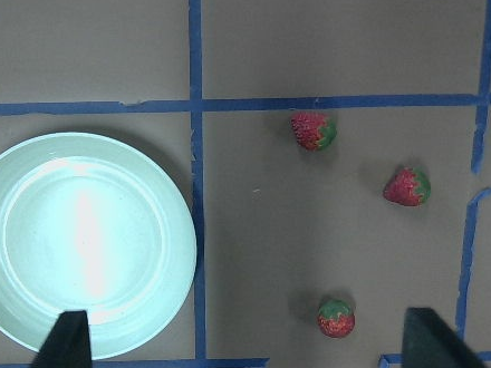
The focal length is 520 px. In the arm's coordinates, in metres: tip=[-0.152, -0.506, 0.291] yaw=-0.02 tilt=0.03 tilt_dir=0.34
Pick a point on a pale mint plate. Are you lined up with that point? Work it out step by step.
Pale mint plate: at (76, 222)
Where the gripper would land: (219, 176)
Error right in the picture ≈ -0.122 m
Error up in the picture ≈ -0.036 m
Picture right, in the arm's axes = (cos(yaw), sin(yaw)) = (cos(-0.02), sin(-0.02)) = (1.000, -0.020)
Picture up, in the arm's axes = (-sin(yaw), cos(yaw)) = (0.020, 1.000)
Move = error right × picture right + error up × picture up = -0.122 × (1.000, -0.020) + (-0.036) × (0.020, 1.000) = (-0.123, -0.034) m
Goal = tip + move = (-0.152, -0.506) + (-0.123, -0.034) = (-0.275, -0.540) m
Distance to move = √((-0.123)² + (-0.034)²) = 0.128 m
Lined up (within 0.02 m)? 0.128 ≥ 0.02, so no
